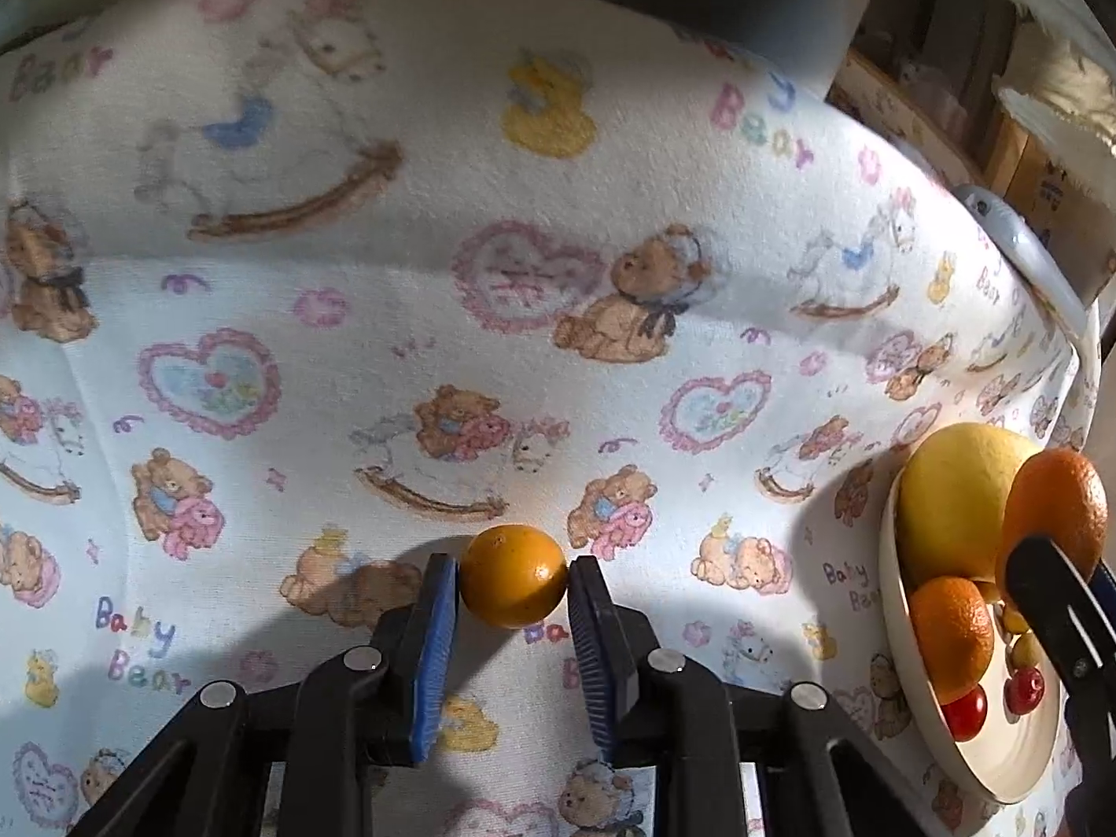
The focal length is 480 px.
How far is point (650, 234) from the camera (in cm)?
8.3
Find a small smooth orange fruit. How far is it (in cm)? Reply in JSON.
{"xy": [511, 573], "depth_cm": 11.2}
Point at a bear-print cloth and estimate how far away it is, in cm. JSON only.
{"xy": [249, 314], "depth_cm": 8.3}
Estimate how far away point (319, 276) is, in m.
0.08
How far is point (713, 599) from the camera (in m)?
0.15
